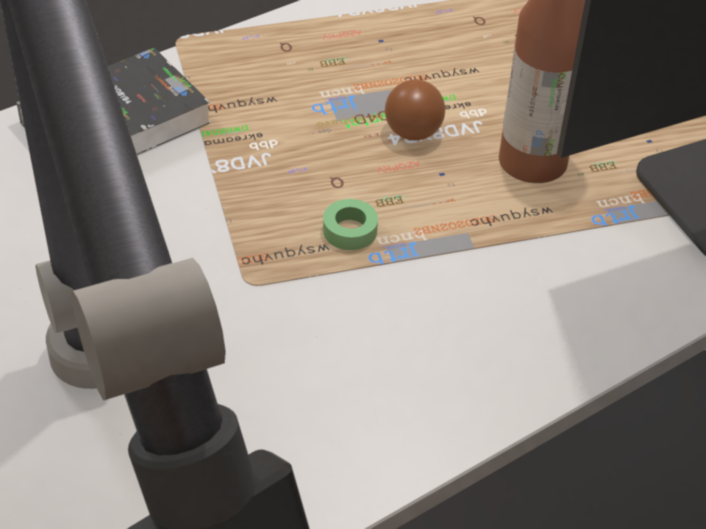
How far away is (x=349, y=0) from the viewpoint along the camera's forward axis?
1678mm

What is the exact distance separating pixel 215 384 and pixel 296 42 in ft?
1.719

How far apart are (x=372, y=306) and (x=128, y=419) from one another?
26.5 centimetres

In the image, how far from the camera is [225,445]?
774 millimetres

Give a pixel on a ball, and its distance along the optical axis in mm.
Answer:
(415, 109), 1447 mm

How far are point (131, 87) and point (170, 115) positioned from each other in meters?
0.068

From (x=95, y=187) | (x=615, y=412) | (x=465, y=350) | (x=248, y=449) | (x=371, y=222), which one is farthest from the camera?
(x=615, y=412)

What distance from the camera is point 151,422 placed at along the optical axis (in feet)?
2.503

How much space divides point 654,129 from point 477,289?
23.1cm

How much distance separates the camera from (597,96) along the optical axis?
1.232 m

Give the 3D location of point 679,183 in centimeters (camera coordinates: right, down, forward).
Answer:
(34.9, -8.7, 144.6)

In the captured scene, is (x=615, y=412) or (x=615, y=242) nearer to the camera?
(x=615, y=242)

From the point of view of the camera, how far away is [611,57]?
1.203 meters

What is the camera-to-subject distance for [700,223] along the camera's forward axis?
1403 mm

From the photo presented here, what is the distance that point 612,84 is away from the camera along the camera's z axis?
122.9 cm

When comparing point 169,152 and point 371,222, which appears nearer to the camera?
point 371,222

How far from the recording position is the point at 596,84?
1.219 meters

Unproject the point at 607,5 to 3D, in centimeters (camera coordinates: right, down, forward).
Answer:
(21.7, -22.2, 115.5)
